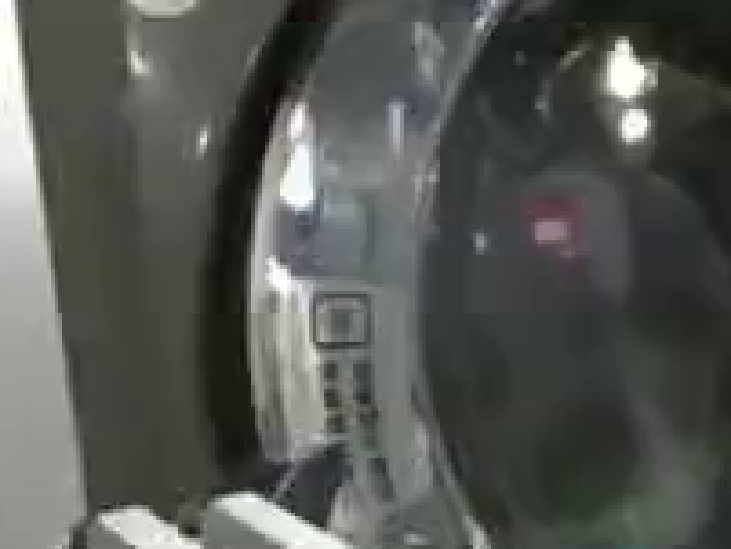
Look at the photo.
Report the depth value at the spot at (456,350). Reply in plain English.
Judging by eye, the spot at (456,350) is 579 mm from the camera.
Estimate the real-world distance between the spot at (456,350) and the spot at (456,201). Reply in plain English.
The spot at (456,350) and the spot at (456,201) sit about 71 mm from each other.
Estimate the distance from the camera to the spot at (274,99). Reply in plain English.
Along the camera's viewing axis, the spot at (274,99) is 547 mm out.
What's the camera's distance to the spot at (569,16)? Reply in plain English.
Measured from the camera, the spot at (569,16) is 583 mm away.
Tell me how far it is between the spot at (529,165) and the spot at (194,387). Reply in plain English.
The straight-line distance between the spot at (529,165) and the spot at (194,387) is 192 mm.
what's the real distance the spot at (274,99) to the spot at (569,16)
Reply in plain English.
Going straight from the spot at (274,99) to the spot at (569,16) covers 154 mm.
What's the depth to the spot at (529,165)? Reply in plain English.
The spot at (529,165) is at a depth of 594 mm.
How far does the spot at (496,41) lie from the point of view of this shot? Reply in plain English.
From the viewpoint of this photo, the spot at (496,41) is 564 mm away.
